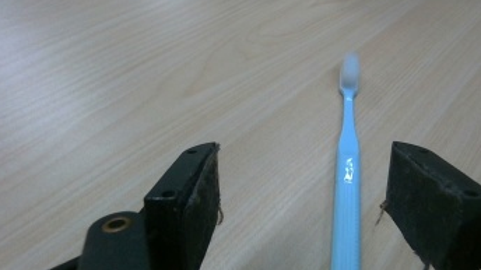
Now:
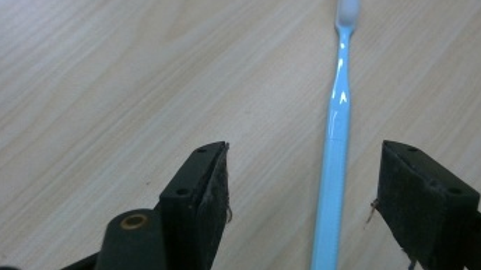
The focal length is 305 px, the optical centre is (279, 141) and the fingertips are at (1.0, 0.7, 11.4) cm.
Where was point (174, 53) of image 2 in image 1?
[188, 107]
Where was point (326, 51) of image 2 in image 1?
[332, 108]
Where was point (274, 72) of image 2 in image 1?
[283, 123]
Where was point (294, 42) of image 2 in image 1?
[301, 100]
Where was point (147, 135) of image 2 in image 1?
[149, 175]
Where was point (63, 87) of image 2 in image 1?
[74, 131]
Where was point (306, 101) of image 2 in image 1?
[315, 149]
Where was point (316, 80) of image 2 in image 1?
[324, 132]
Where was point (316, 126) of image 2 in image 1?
[326, 172]
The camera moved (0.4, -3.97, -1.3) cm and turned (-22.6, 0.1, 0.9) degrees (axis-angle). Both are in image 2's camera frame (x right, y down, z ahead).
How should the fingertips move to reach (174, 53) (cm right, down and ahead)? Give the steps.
Match in image 1: (188, 107)
Lens distortion: small
Without the rotation = (188, 107) rotated by (22.6, -0.1, -0.9) degrees = (173, -26)
Shift in y = -26 - 53 = -79 px
Pixels from centre = -26 - 141 = -167 px
Depth = (focal length × move down - pixels from centre × move ahead) / shift = (305 × (-3.97) - (-167) × (-1.3)) / (-79) = (-1210.85 - 217.1) / (-79) = -1427.95 / (-79) = 18.1 cm
Right of the camera = (x - centre x) × depth / focal length = (174 - 279) × 18.1 / 305 = -6.2 cm
Down from the camera = (y - centre y) × depth / focal length = (53 - 141) × 18.1 / 305 = -5.2 cm
From the fingertips = (right, down, depth) - fingertips = (-6.2, -5.2, 18.1) - (1.0, 0.7, 11.4) = (-7.2, -5.9, 6.7) cm
Would the fingertips close on that exact spot? no
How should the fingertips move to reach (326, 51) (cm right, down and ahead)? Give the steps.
Match in image 1: (332, 108)
Lens distortion: small
Without the rotation = (332, 108) rotated by (22.6, -0.1, -0.9) degrees = (337, -27)
Shift in y = -27 - 51 = -78 px
Pixels from centre = -27 - 141 = -168 px
Depth = (focal length × move down - pixels from centre × move ahead) / shift = (305 × (-3.97) - (-168) × (-1.3)) / (-78) = (-1210.85 - 218.4) / (-78) = -1429.25 / (-78) = 18.3 cm
Right of the camera = (x - centre x) × depth / focal length = (326 - 279) × 18.3 / 305 = 2.8 cm
Down from the camera = (y - centre y) × depth / focal length = (51 - 141) × 18.3 / 305 = -5.4 cm
From the fingertips = (right, down, depth) - fingertips = (2.8, -5.4, 18.3) - (1.0, 0.7, 11.4) = (1.8, -6.1, 6.9) cm
Would the fingertips close on that exact spot? no
